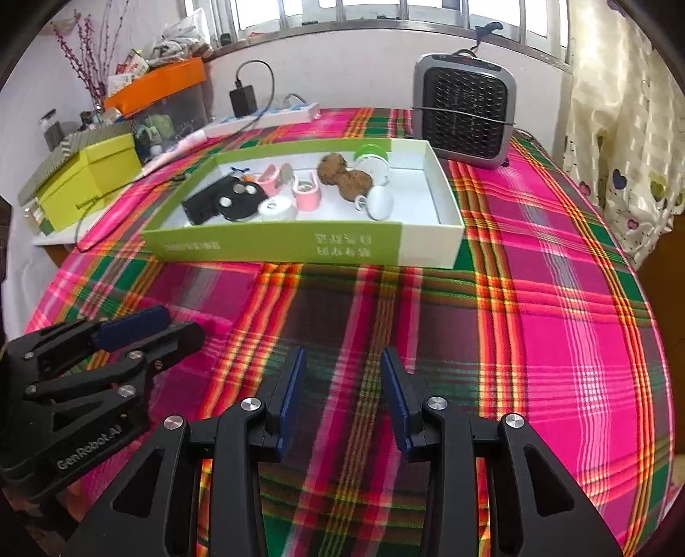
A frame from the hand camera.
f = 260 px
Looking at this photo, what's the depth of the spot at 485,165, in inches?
9.7

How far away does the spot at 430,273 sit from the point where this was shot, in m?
0.162

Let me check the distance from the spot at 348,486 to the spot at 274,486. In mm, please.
34

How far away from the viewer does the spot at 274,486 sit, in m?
0.092

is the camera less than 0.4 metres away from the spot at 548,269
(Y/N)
Y

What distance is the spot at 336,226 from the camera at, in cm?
14.8

